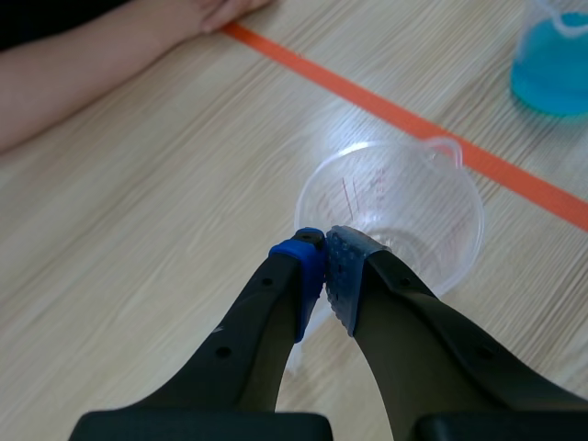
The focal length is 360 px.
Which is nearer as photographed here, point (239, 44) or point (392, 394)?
point (392, 394)

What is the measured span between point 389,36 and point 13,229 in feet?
1.411

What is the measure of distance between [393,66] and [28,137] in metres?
0.415

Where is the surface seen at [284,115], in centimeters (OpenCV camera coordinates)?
(-1.2, -10.8, 34.6)

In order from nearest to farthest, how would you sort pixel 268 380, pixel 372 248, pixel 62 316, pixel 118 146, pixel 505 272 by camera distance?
pixel 268 380 < pixel 372 248 < pixel 505 272 < pixel 62 316 < pixel 118 146

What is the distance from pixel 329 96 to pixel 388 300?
295 mm

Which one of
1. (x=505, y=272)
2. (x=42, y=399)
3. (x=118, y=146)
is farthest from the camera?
(x=118, y=146)

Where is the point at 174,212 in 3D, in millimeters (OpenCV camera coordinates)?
(-111, -14, 328)

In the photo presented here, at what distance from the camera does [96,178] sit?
1.221 feet

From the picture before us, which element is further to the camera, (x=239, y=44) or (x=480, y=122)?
(x=239, y=44)

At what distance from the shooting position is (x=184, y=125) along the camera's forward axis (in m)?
0.374

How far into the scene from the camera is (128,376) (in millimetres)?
272

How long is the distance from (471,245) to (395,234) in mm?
52

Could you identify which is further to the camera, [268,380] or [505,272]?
[505,272]

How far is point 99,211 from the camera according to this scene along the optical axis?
0.350m

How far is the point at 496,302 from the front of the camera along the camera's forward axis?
232mm

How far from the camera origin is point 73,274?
32.6 cm

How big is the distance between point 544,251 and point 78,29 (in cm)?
49.7

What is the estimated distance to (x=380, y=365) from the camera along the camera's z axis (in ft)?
0.296

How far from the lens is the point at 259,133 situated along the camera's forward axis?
344 millimetres

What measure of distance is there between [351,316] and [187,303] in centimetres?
21.3

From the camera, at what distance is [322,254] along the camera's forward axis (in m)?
0.112

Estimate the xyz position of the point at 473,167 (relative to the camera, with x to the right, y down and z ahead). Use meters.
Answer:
(0.136, -0.046, 0.276)
